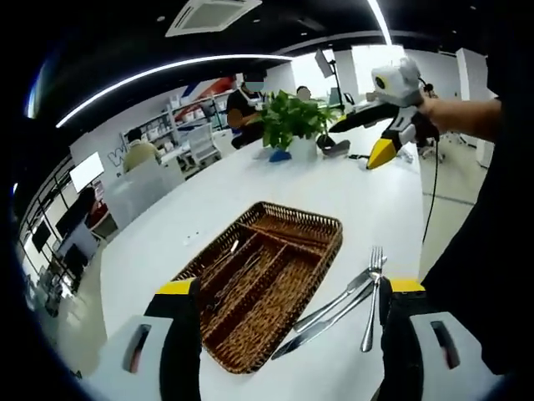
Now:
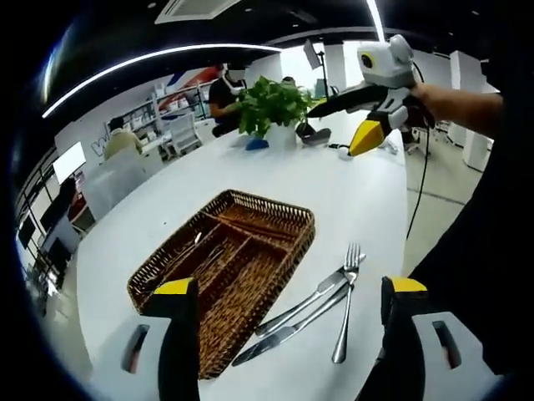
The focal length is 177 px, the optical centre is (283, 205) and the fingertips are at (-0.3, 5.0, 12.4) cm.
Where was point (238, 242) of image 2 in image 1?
[273, 249]
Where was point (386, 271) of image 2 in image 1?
[404, 273]
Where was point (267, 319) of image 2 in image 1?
[304, 316]
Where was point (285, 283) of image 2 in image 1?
[319, 284]
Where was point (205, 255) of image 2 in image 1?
[243, 261]
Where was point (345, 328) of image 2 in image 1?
[371, 321]
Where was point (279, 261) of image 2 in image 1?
[314, 264]
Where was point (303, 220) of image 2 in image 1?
[332, 228]
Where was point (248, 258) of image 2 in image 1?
[284, 263]
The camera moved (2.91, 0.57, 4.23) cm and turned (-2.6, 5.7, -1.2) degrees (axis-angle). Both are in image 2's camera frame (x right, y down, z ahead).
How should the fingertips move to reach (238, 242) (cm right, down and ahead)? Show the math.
Same point in image 1: (273, 249)
Lens distortion: too large to triangulate
Depth ≈ 34.2 cm
Right of the camera ≈ -9.0 cm
Down from the camera ≈ 7.4 cm
From the fingertips = (right, down, depth) - fingertips = (-9.0, 7.4, 34.2) - (-0.3, 5.0, 12.4) = (-8.7, 2.4, 21.8) cm
Would closing now pinch that exact spot? no
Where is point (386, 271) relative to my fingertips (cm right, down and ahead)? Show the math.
Same point in image 1: (404, 273)
Lens distortion: too large to triangulate
Depth ≈ 25.2 cm
Right of the camera ≈ 18.0 cm
Down from the camera ≈ 11.4 cm
From the fingertips = (right, down, depth) - fingertips = (18.0, 11.4, 25.2) - (-0.3, 5.0, 12.4) = (18.3, 6.4, 12.8) cm
Would closing now pinch that exact spot? no
